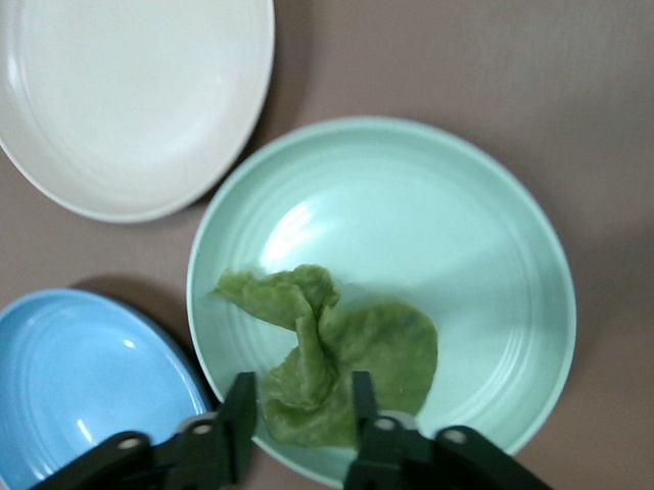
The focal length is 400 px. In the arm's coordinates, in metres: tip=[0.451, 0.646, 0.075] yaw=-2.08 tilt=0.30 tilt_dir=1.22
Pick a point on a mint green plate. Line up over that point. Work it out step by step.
Mint green plate: pixel (480, 235)
Spot straight below the gripper: (332, 348)
Offset right in the picture ≈ 0.070 m
Offset up in the picture ≈ 0.059 m
Picture right, in the arm's axes = (cos(yaw), sin(yaw)) = (cos(-2.08), sin(-2.08)) = (-0.487, -0.873)
Picture up, in the arm's axes = (-sin(yaw), cos(yaw)) = (0.873, -0.487)
Move = offset right * picture right + offset up * picture up = 0.070 * (-0.487, -0.873) + 0.059 * (0.873, -0.487) = (0.017, -0.090) m
New position = tip + move = (0.451, 0.646) + (0.017, -0.090) = (0.468, 0.556) m
Length of the move = sqrt(0.017^2 + (-0.090)^2) = 0.092 m
Lined up before moving (within 0.02 m)? 0.092 >= 0.02, so no
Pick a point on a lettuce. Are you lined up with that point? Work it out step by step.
Lettuce: pixel (327, 361)
Spot straight below the gripper: (332, 348)
Offset right in the picture ≈ -0.003 m
Offset up in the picture ≈ -0.007 m
Picture right, in the arm's axes = (cos(yaw), sin(yaw)) = (cos(-2.08), sin(-2.08)) = (-0.487, -0.873)
Picture up, in the arm's axes = (-sin(yaw), cos(yaw)) = (0.873, -0.487)
Move = offset right * picture right + offset up * picture up = -0.003 * (-0.487, -0.873) + (-0.007) * (0.873, -0.487) = (-0.005, 0.006) m
New position = tip + move = (0.451, 0.646) + (-0.005, 0.006) = (0.446, 0.652) m
Length of the move = sqrt((-0.005)^2 + 0.006^2) = 0.008 m
Lined up (within 0.02 m)? 0.008 < 0.02, so yes
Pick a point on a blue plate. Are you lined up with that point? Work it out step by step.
Blue plate: pixel (72, 369)
Spot straight below the gripper: (332, 348)
Offset right in the picture ≈ -0.206 m
Offset up in the picture ≈ -0.048 m
Picture right, in the arm's axes = (cos(yaw), sin(yaw)) = (cos(-2.08), sin(-2.08)) = (-0.487, -0.873)
Picture up, in the arm's axes = (-sin(yaw), cos(yaw)) = (0.873, -0.487)
Move = offset right * picture right + offset up * picture up = -0.206 * (-0.487, -0.873) + (-0.048) * (0.873, -0.487) = (0.058, 0.203) m
New position = tip + move = (0.451, 0.646) + (0.058, 0.203) = (0.509, 0.849) m
Length of the move = sqrt(0.058^2 + 0.203^2) = 0.211 m
Lined up (within 0.02 m)? 0.211 >= 0.02, so no
